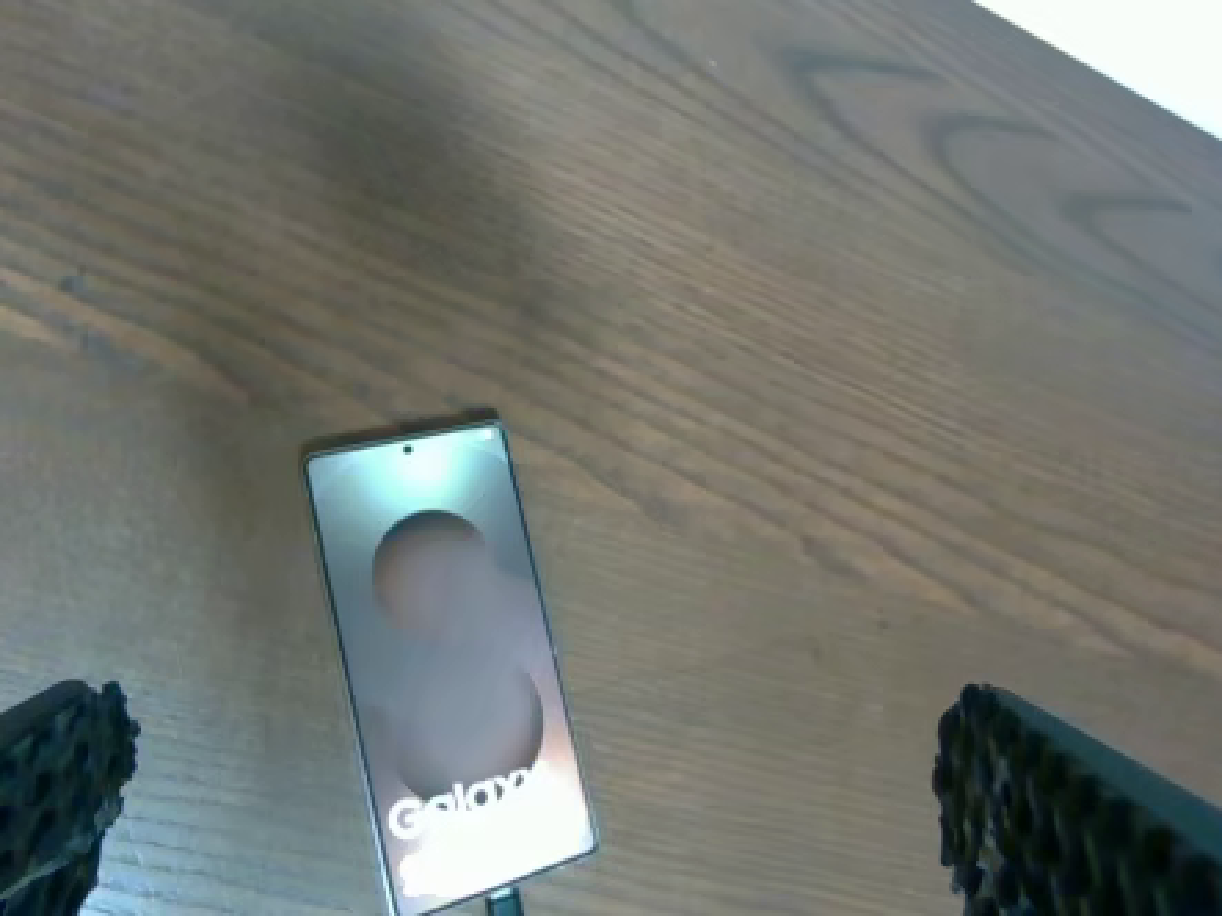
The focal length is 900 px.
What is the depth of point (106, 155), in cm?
32.0
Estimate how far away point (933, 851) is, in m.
0.387
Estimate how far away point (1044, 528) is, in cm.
45.0
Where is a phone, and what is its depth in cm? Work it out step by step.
Location: (428, 566)
Opposite edges: (348, 686), (550, 641)
Span in the image = √((550 − 348)² + (686 − 641)²) = 207 px
Actual span ≈ 7.4 cm
Depth = focal length × actual span / span in the image = 900 × 7.4 / 207 = 32.2 cm
